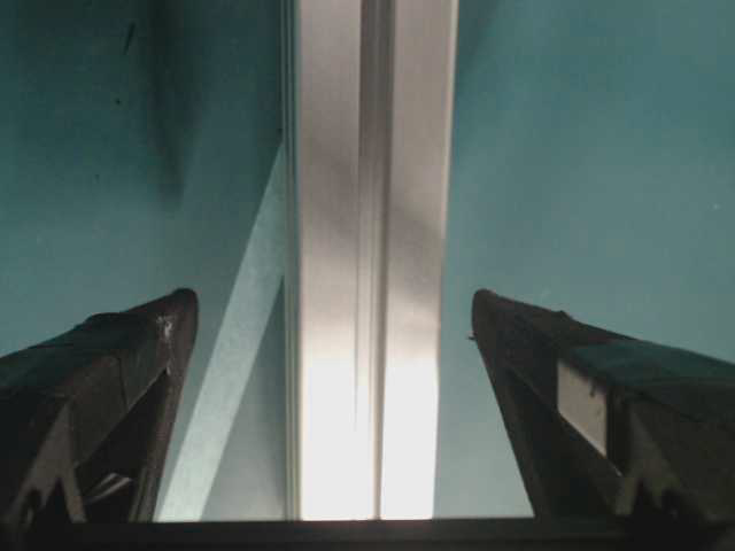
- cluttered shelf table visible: 0
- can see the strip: 1
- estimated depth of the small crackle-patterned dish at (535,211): Not in this picture
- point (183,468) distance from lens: 219 millimetres
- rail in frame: 1
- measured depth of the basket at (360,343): Not in view
